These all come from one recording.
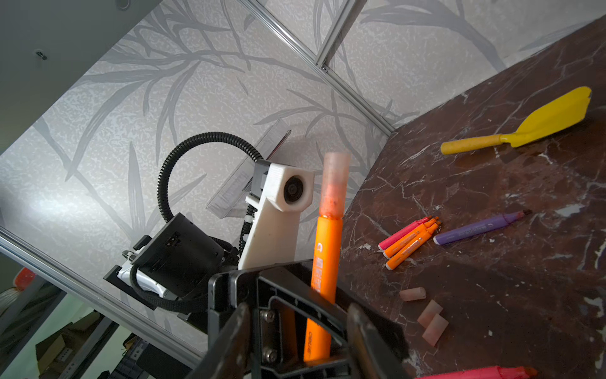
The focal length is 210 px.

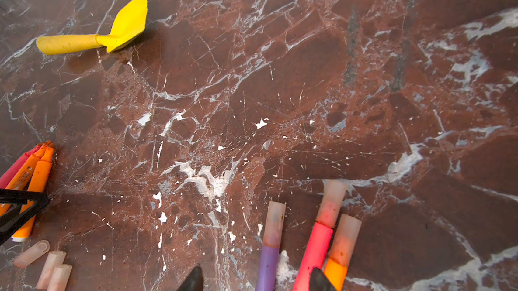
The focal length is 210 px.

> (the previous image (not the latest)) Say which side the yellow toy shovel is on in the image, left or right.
right
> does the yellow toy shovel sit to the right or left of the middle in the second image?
left
